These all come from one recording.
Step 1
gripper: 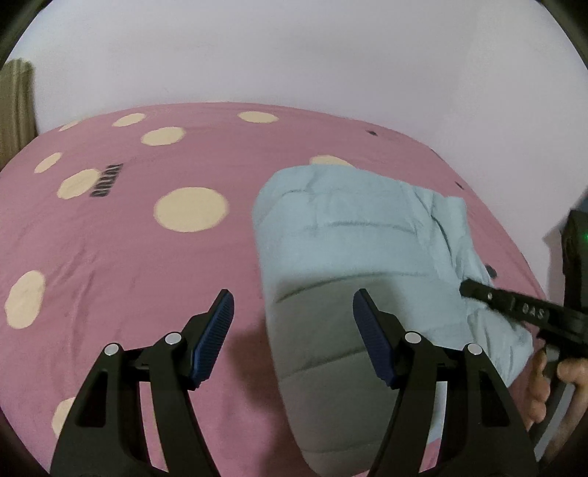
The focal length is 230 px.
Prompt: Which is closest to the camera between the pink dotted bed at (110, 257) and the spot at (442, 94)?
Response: pink dotted bed at (110, 257)

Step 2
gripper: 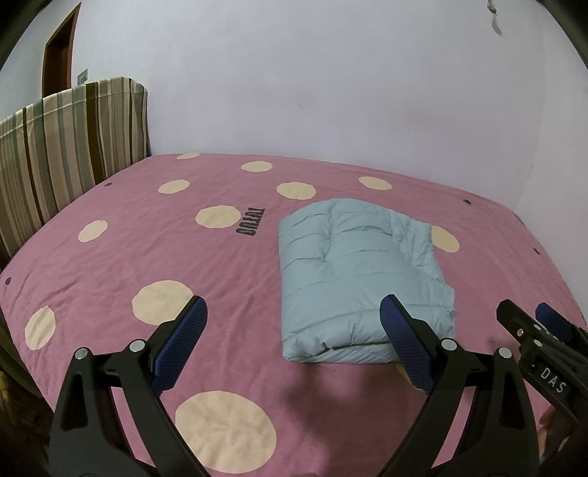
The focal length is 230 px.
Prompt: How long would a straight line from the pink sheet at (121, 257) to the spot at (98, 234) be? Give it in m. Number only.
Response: 0.158

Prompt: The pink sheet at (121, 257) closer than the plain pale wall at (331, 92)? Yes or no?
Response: yes

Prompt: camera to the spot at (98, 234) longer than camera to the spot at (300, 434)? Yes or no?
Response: yes

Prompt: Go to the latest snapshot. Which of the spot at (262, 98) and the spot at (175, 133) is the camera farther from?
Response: spot at (175, 133)

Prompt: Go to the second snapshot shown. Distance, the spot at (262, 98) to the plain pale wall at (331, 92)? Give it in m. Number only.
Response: 0.255

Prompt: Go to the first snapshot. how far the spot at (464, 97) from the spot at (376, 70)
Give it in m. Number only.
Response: 0.455

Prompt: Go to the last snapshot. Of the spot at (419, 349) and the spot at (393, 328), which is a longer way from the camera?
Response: spot at (393, 328)

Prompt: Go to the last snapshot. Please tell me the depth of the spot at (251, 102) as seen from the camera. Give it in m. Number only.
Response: 0.748

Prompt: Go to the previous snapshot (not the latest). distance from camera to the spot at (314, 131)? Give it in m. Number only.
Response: 0.550

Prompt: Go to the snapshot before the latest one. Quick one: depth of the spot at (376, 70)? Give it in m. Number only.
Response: 0.605

